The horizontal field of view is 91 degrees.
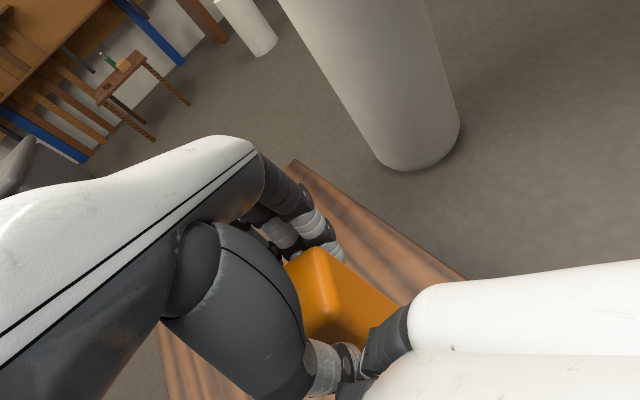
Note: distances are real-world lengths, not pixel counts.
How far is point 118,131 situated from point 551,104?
241.29 inches

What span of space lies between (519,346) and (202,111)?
4.23m

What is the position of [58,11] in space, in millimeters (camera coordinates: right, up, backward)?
(-3807, 2744, -4619)

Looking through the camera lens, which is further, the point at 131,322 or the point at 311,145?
the point at 311,145

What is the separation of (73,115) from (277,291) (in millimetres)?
6932

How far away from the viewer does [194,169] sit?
0.11 metres

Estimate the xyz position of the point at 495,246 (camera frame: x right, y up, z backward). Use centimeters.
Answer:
(70.9, -18.8, -128.3)

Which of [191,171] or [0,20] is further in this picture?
[0,20]

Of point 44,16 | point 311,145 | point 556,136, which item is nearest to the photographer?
point 556,136

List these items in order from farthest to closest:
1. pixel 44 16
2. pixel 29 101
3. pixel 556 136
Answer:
pixel 29 101, pixel 44 16, pixel 556 136

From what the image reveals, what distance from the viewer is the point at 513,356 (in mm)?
69

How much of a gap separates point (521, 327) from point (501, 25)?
7.971 feet

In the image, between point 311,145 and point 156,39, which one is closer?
point 311,145

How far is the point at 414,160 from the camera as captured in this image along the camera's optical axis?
1604mm

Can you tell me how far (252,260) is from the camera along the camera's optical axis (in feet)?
0.35

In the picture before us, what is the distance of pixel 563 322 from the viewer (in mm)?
64

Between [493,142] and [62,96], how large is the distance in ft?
20.02

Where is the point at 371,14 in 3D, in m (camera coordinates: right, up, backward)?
(0.173, 0.624, -1.067)

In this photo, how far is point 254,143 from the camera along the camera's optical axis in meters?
2.77

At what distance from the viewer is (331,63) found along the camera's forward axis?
1.25 m

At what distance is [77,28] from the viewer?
451.2 centimetres

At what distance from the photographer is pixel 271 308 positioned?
108 millimetres

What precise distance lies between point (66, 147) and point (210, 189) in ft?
22.05
